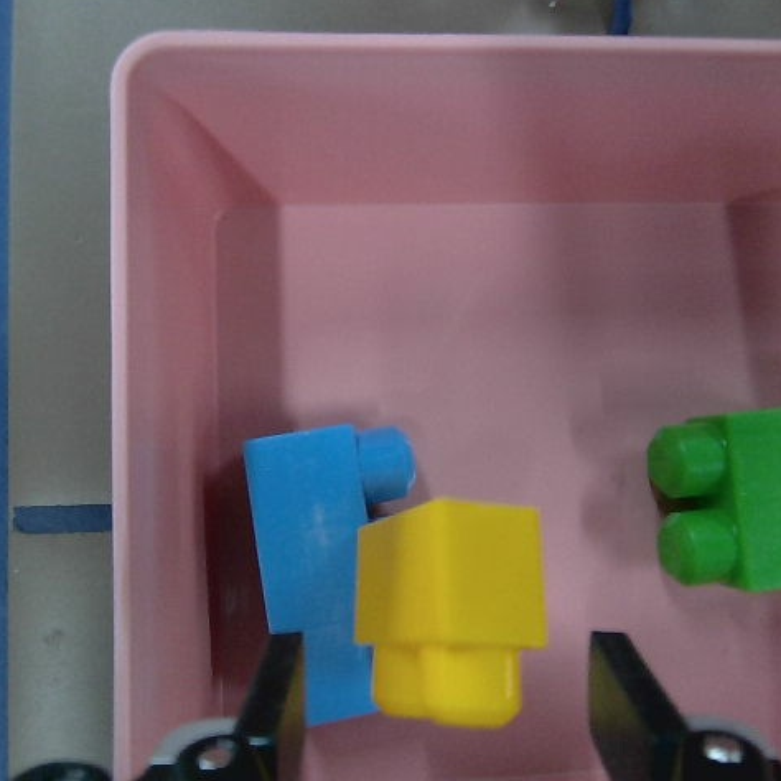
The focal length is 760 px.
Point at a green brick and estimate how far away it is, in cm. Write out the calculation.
Location: (755, 526)
Endpoints: (733, 413), (756, 590)
Apparent size = √((756 - 733)² + (590 - 413)²) = 178 px
Real size ≈ 6.2 cm
Depth = focal length × real size / apparent size = 760 × 6.2 / 178 = 26.5 cm
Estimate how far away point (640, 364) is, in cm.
30.5
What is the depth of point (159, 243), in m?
0.224
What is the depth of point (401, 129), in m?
0.244
